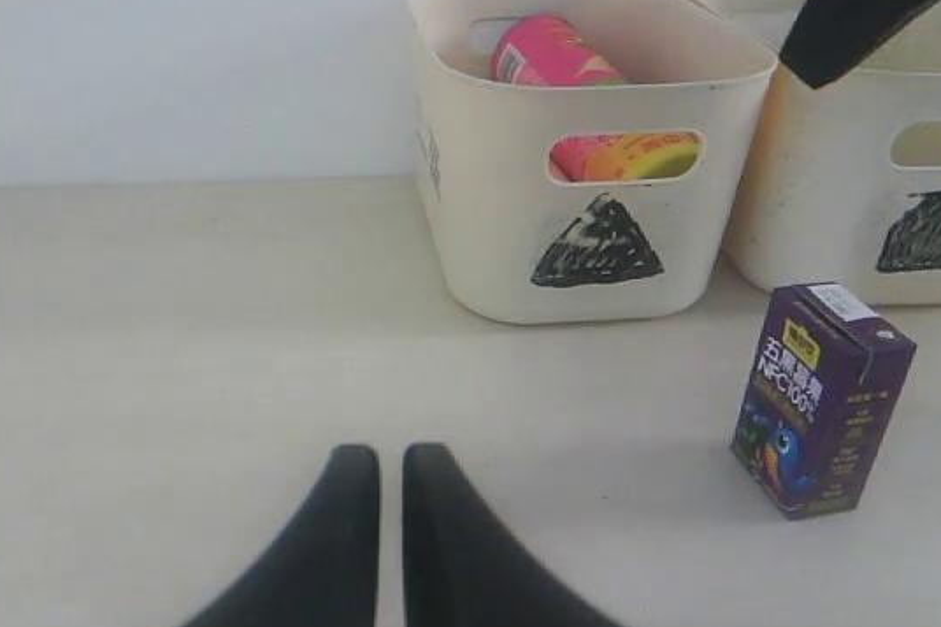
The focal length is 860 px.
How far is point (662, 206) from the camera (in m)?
0.454
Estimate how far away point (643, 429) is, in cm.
42.4
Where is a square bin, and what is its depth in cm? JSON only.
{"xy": [501, 216], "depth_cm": 45.7}
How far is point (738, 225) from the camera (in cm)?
52.5
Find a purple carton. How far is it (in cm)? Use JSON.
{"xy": [829, 371], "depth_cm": 34.0}
